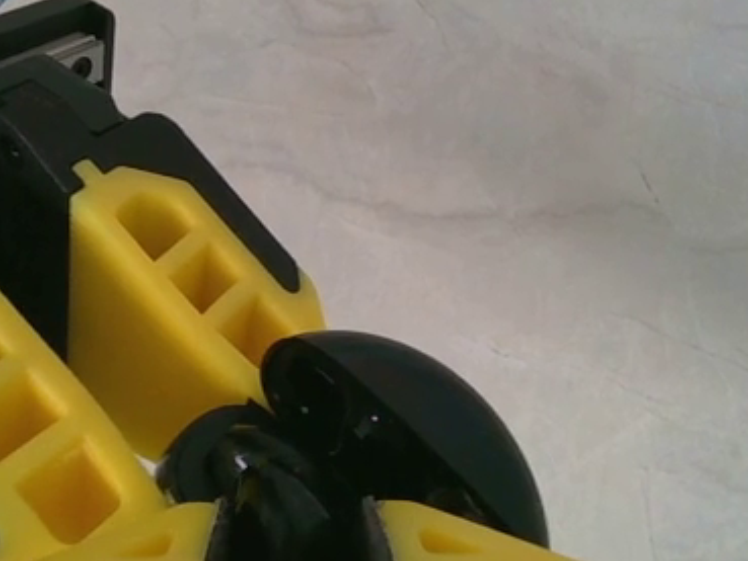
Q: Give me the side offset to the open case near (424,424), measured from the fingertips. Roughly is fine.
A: 16 mm right
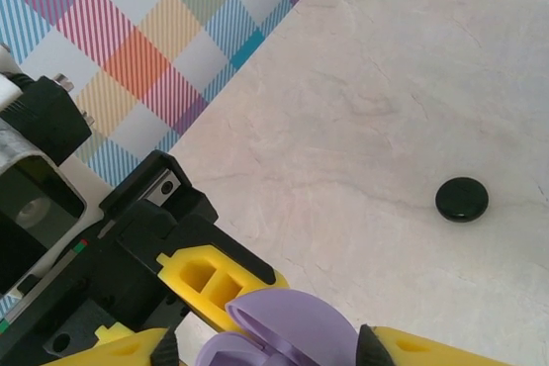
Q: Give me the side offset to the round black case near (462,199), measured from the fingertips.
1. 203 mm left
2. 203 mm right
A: 2
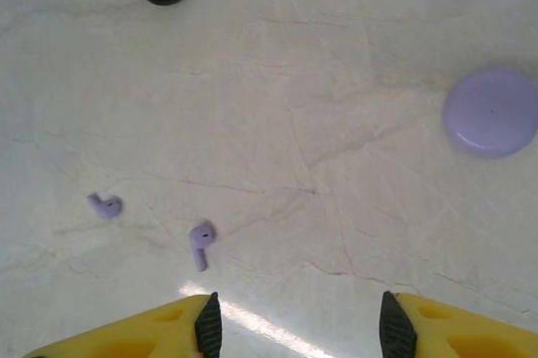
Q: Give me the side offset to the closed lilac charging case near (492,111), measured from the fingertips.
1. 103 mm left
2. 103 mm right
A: 2
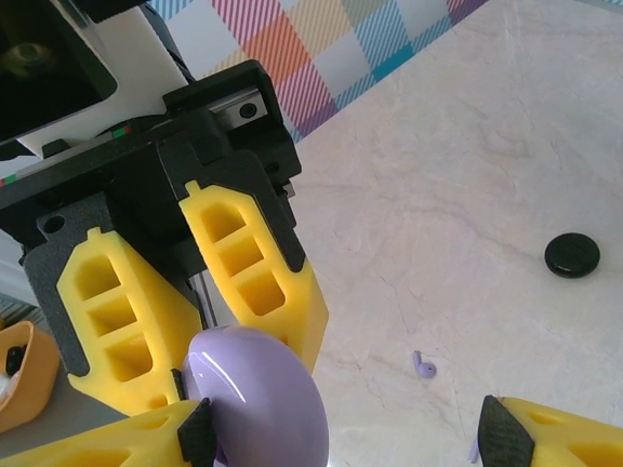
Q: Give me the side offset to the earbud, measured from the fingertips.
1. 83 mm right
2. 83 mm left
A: 1
